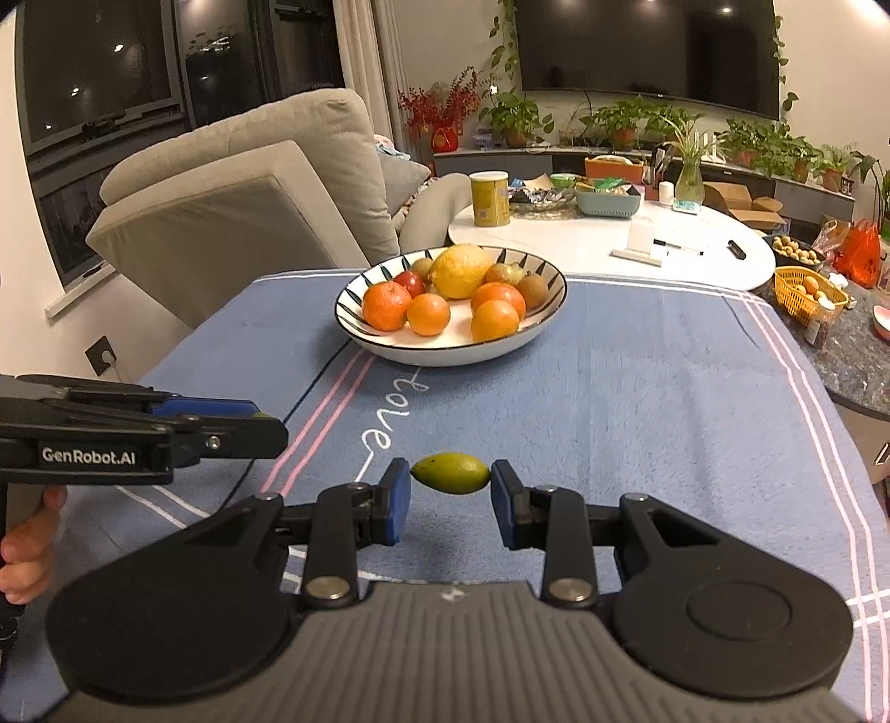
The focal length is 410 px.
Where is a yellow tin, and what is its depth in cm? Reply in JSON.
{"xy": [489, 184], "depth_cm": 83.6}
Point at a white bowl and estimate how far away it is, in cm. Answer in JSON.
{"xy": [390, 350], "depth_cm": 26.0}
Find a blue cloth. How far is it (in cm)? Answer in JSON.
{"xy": [678, 392], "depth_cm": 23.8}
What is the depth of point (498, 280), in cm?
32.6
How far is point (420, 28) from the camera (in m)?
1.881
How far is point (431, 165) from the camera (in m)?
2.337
